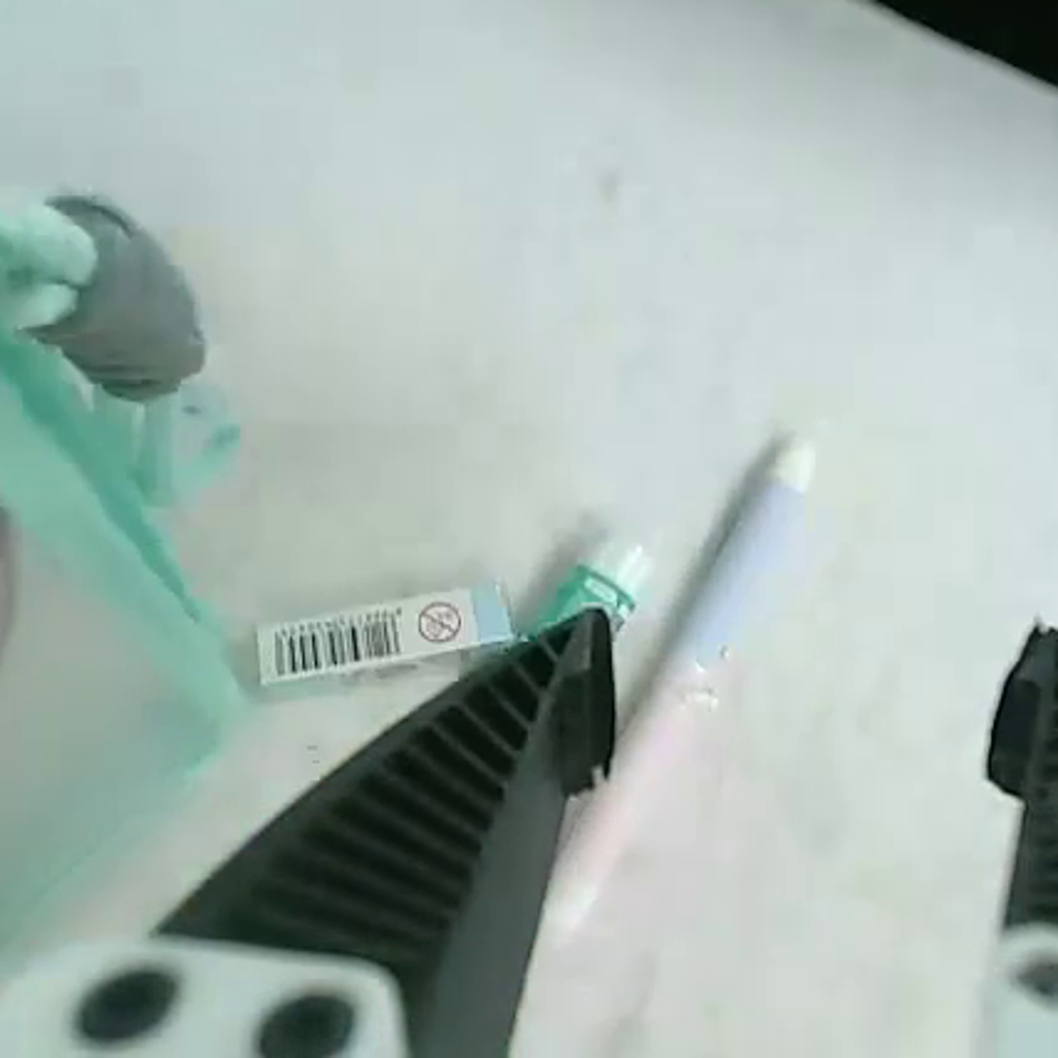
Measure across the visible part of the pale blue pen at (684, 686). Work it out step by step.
True size ≈ 15.1 cm
Opposite edges: (553, 935), (812, 446)
Size in pixels = √((812 − 553)² + (935 − 446)²) = 553 px
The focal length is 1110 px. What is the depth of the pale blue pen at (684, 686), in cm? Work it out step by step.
Depth = focal length × true size ÷ size in pixels = 1110 × 15.1 ÷ 553 = 30.3 cm
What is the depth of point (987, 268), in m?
0.369
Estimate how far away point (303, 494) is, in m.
0.303
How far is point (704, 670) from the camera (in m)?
0.301
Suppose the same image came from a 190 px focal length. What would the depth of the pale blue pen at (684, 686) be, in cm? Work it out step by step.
Depth = focal length × true size ÷ size in pixels = 190 × 15.1 ÷ 553 = 5.2 cm
